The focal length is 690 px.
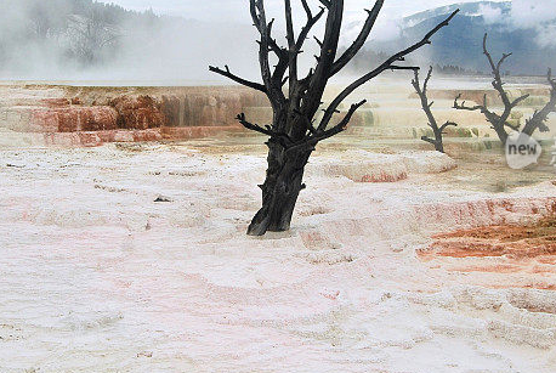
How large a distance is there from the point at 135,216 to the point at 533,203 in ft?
15.2

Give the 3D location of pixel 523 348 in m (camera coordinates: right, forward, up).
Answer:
(1.33, 3.77, -0.87)

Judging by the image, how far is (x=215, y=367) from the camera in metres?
3.25

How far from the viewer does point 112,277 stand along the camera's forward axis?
4627 millimetres

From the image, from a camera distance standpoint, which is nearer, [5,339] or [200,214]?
[5,339]

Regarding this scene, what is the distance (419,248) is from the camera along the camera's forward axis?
20.0 feet

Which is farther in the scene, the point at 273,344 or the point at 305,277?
the point at 305,277

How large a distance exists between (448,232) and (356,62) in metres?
24.7

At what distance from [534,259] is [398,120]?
12.4 meters

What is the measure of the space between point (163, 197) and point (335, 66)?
99.6 inches

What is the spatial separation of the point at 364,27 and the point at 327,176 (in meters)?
4.01

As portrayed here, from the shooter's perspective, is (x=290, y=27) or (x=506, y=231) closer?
(x=290, y=27)

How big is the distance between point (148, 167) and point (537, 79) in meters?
27.9

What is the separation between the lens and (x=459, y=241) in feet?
21.1

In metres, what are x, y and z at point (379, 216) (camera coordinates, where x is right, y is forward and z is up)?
(0.96, 6.59, -0.29)

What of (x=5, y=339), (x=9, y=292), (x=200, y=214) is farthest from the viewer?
(x=200, y=214)

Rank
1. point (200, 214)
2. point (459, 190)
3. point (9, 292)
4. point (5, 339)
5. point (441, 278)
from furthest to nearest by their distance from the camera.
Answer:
point (459, 190), point (200, 214), point (441, 278), point (9, 292), point (5, 339)

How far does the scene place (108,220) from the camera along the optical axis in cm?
620

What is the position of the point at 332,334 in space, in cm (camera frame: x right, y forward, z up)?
(29, 376, -79)

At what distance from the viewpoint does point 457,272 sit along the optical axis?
5232 millimetres

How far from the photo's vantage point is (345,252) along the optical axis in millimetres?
5406

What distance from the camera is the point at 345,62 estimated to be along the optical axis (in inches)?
228

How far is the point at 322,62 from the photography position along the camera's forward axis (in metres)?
5.59
